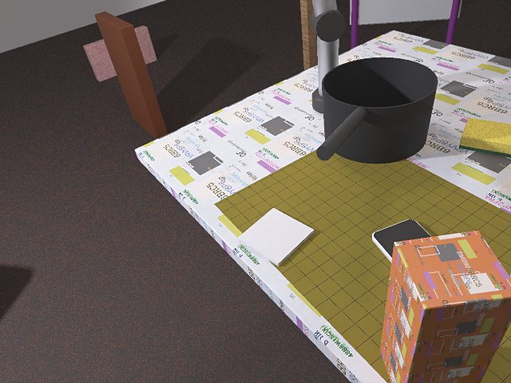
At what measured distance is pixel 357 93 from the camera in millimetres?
848

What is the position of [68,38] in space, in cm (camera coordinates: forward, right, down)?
(397.5, -183.4, -149.8)

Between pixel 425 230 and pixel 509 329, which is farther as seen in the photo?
pixel 425 230

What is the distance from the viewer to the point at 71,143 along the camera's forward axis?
239.9 centimetres

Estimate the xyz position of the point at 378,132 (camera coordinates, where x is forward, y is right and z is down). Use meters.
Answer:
(0.687, 0.208, -0.101)

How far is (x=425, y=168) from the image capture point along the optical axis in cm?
70.5

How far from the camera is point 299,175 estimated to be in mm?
737

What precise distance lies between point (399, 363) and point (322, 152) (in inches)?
10.82

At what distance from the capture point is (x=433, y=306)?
0.987ft

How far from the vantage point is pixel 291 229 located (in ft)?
2.064

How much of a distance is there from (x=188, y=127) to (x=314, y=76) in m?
0.351

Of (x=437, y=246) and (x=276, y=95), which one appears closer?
(x=437, y=246)

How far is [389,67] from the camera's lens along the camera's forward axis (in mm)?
804

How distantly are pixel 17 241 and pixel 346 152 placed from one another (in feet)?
5.374

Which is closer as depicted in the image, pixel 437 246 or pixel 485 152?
pixel 437 246

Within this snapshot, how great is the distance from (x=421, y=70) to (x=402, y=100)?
0.082 metres

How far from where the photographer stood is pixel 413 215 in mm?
625
